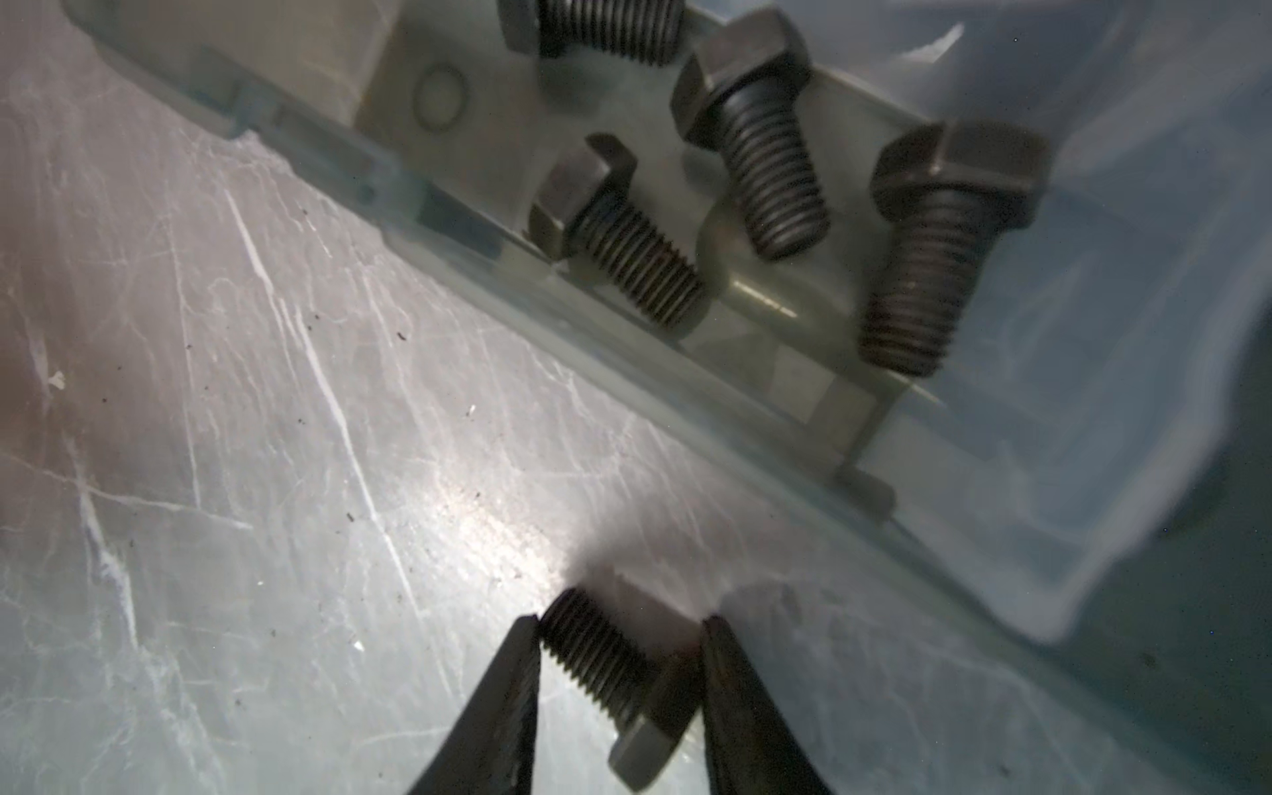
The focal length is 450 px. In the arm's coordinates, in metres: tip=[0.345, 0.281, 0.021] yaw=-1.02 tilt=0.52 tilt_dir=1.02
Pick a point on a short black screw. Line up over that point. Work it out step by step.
Short black screw: at (605, 660)
Going straight down, the gripper lands at: (619, 633)
Offset right in the image ≈ -0.002 m
Offset up in the image ≈ -0.003 m
Image right, in the arm's axes = (cos(yaw), sin(yaw)) = (cos(-1.02), sin(-1.02)) = (0.523, -0.852)
Image up, in the arm's axes = (-sin(yaw), cos(yaw)) = (0.852, 0.523)
Move = offset right × image right + offset up × image up = -0.002 × (0.523, -0.852) + (-0.003) × (0.852, 0.523) = (-0.004, 0.000) m
Target = tip + move = (0.345, 0.281) + (-0.004, 0.000) = (0.341, 0.281) m
Distance to move = √((-0.004)² + 0.000²) = 0.004 m
Lined up before moving (within 0.02 m)? 0.004 < 0.02, so yes
